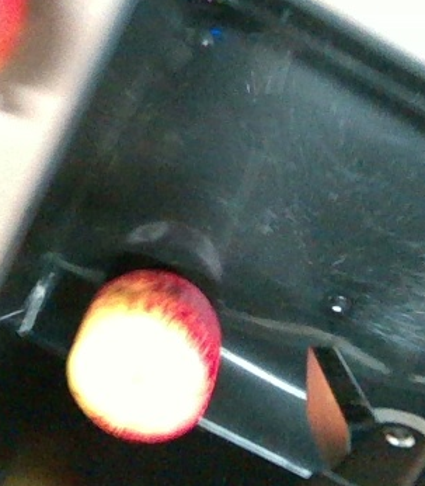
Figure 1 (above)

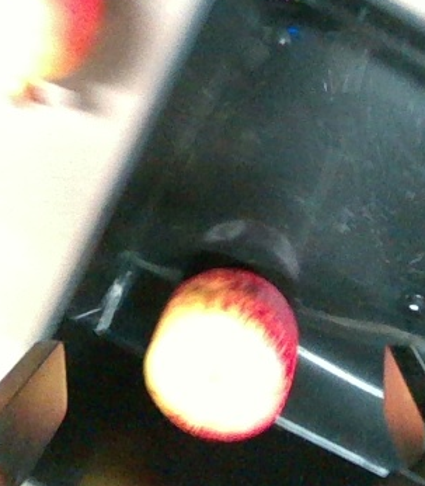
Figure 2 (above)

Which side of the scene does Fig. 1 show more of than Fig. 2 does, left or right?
right
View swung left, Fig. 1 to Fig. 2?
yes
